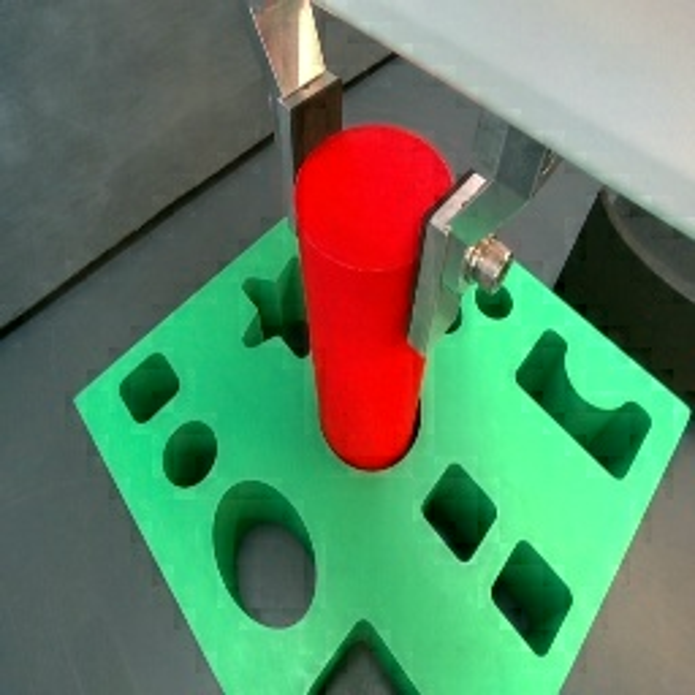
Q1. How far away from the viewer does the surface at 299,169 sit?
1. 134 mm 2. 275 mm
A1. 1.

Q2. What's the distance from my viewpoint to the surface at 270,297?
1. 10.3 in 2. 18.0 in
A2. 1.

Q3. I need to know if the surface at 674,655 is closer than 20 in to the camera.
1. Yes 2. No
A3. 1.

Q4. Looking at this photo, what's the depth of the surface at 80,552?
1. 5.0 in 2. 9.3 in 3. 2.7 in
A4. 2.

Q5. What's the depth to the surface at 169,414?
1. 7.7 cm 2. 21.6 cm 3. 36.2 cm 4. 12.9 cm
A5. 2.

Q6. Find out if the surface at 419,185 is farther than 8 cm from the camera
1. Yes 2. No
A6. 1.

